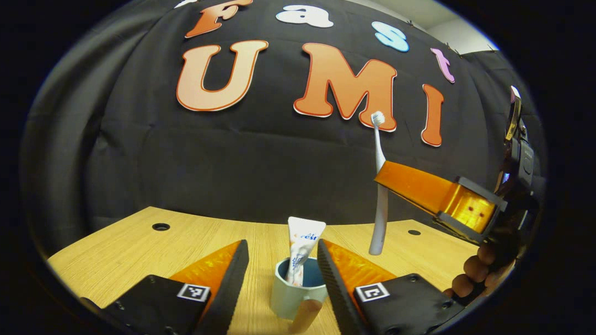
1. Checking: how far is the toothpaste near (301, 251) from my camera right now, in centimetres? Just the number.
18
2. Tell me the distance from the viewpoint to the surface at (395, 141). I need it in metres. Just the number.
0.60
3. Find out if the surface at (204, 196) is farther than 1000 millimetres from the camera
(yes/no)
no
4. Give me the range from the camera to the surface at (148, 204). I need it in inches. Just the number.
20
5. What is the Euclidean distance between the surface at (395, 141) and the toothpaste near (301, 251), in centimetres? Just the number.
60
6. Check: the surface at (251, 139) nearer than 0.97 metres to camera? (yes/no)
yes
